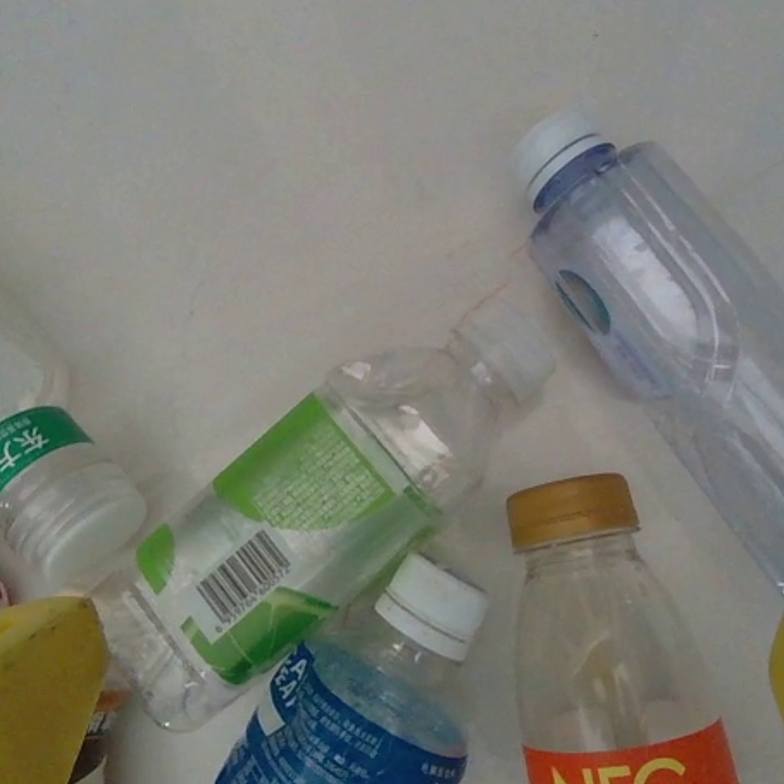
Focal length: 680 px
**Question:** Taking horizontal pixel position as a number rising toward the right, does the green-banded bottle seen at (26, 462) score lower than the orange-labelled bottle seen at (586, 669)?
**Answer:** Yes

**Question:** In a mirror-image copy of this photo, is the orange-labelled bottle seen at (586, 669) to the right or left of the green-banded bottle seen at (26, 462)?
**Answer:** Left

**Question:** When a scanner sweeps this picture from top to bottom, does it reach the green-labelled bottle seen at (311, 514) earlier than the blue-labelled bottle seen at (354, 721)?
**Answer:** Yes

